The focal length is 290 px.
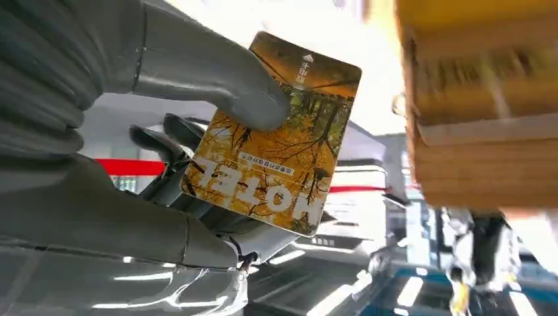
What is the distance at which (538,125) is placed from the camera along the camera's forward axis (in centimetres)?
10.1

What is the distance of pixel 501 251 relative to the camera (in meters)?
1.64

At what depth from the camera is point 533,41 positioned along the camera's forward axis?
0.11 meters

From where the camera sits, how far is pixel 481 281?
1660mm

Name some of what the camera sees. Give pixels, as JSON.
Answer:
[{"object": "card", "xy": [277, 134]}]

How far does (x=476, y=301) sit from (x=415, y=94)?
2.23m

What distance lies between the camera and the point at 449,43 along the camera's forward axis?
13.0 centimetres

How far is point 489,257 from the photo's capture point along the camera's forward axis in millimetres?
1637

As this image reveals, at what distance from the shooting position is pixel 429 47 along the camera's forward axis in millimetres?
134

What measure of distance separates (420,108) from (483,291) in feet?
7.11

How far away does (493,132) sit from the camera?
109 mm

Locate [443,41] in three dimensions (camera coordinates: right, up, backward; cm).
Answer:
(7.6, 5.5, -13.1)

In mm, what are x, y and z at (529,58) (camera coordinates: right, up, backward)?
(101, 41, -114)
